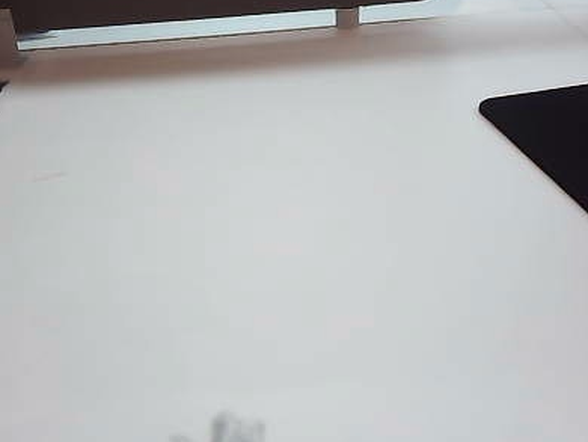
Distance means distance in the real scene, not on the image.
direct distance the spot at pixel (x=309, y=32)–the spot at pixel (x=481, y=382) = 48.6 cm
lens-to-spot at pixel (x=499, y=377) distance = 29.3 cm
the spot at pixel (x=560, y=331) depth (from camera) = 31.5 cm
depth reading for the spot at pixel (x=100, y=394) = 29.7 cm
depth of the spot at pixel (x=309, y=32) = 69.9 cm
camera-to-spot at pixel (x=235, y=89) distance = 58.2 cm
